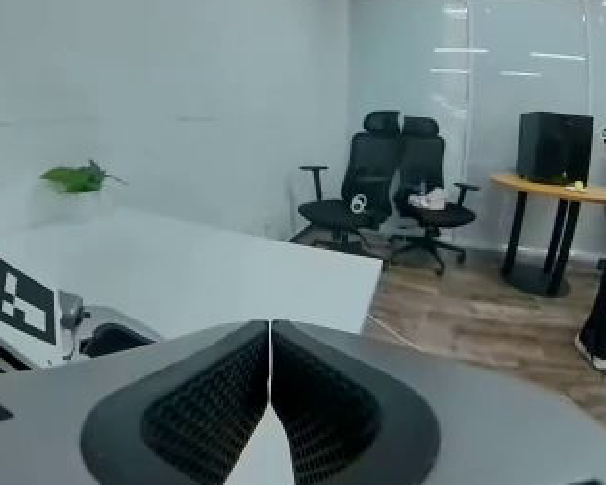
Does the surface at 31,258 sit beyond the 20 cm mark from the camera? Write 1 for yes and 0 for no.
1
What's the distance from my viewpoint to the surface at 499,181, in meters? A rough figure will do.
1.81 m.
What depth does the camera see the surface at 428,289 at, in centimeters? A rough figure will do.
197 cm.
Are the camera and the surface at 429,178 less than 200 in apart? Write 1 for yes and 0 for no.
1
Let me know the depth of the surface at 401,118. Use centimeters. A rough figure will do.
200 cm.
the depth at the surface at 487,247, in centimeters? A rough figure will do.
256 cm.
